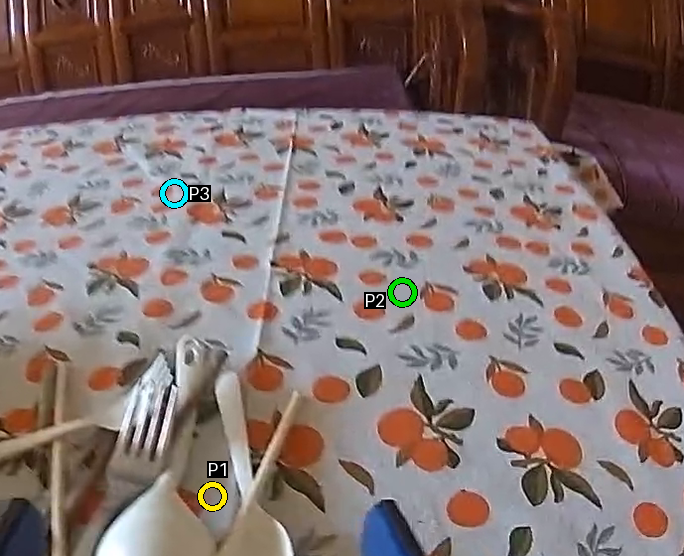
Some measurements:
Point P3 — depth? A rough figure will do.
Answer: 538 millimeters.
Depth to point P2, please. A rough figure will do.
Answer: 418 millimeters.
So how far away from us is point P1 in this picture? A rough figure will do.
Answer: 271 millimeters.
